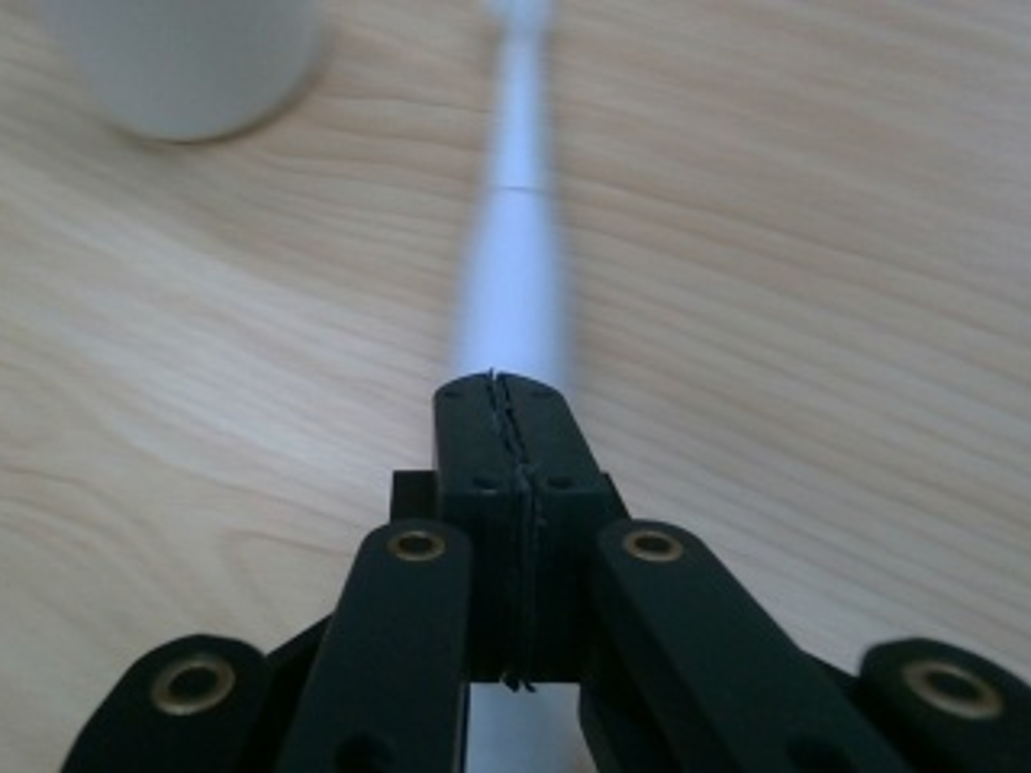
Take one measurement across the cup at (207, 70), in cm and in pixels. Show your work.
True size ≈ 5.8 cm
Endpoints: (82, 70), (310, 70)
Apparent size = 310 - 82 = 228 px
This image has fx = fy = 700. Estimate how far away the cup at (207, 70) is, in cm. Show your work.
Depth = focal length * true size / apparent size = 700 * 5.8 / 228 = 17.8 cm
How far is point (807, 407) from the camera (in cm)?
14.5
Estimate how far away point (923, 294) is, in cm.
15.2
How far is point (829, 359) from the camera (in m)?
0.148
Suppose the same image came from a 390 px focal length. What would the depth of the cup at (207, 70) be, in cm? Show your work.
Depth = focal length * true size / apparent size = 390 * 5.8 / 228 = 9.9 cm
